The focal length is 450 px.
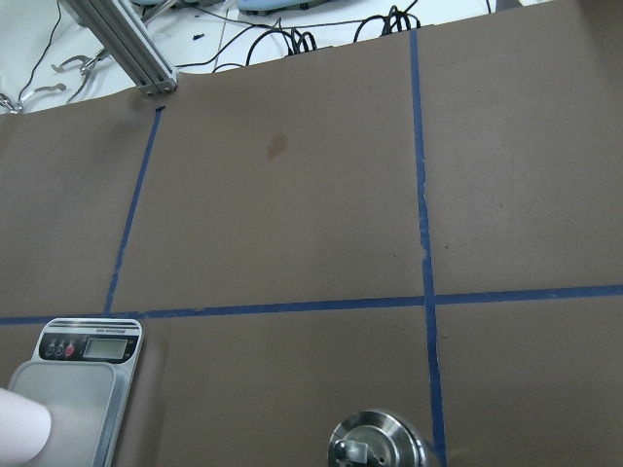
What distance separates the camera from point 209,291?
1.751ft

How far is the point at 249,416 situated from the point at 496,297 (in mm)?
271

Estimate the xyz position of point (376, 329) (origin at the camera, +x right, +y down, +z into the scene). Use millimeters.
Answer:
(64, 99, 456)

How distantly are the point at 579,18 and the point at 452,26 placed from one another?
0.508 feet

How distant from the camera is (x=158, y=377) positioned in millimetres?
500

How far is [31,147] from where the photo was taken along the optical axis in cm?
77.4

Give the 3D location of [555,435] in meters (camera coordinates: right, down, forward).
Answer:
(0.201, 0.169, 0.371)

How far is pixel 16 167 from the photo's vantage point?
76.0cm

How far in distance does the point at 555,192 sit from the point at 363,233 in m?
0.204

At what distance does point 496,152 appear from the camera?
0.510 meters

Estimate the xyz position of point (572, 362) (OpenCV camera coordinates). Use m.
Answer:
(0.227, 0.114, 0.392)

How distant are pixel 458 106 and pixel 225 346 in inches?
15.68

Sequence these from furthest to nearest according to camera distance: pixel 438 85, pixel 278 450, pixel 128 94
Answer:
pixel 128 94, pixel 438 85, pixel 278 450

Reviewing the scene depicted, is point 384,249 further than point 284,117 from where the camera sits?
No

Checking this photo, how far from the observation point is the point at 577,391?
381mm

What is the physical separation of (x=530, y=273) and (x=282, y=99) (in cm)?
40.4

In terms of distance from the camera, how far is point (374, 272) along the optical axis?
1.590 feet

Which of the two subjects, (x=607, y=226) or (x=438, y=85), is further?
(x=438, y=85)

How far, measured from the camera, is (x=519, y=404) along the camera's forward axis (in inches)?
15.33

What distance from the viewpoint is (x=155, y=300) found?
0.551 meters

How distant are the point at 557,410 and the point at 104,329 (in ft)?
1.554

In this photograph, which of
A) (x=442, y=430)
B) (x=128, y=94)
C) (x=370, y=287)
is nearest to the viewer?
(x=442, y=430)
